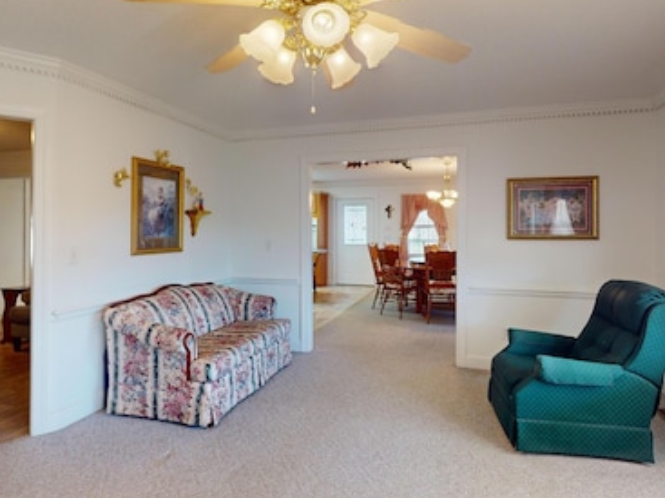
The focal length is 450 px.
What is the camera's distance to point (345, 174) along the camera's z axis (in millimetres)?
9126

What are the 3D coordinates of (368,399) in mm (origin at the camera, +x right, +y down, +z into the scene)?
(275, 1154, 3536)

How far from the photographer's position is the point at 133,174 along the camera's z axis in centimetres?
352

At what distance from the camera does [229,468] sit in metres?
2.53

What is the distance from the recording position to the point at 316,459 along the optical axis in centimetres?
264

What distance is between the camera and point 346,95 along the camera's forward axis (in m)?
3.56

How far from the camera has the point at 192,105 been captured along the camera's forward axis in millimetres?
3836

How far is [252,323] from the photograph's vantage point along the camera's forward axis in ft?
13.5

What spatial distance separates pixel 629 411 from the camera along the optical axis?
2.58 meters

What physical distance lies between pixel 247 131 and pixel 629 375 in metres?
3.91

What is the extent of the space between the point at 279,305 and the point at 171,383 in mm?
1903

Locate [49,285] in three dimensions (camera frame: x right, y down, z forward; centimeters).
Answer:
(-183, 23, 288)

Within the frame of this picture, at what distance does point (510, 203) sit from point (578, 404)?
2.01m

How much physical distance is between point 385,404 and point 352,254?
6.76m

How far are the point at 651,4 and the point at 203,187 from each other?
12.2ft

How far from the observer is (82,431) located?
2957mm

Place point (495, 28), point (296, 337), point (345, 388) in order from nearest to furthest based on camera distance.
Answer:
point (495, 28)
point (345, 388)
point (296, 337)

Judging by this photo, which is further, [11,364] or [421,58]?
[11,364]

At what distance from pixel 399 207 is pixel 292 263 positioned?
523 cm

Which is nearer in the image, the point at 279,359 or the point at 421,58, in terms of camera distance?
the point at 421,58

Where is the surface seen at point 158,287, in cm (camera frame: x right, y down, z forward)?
(-152, 32, 389)

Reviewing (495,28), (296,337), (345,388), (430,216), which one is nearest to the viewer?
(495,28)
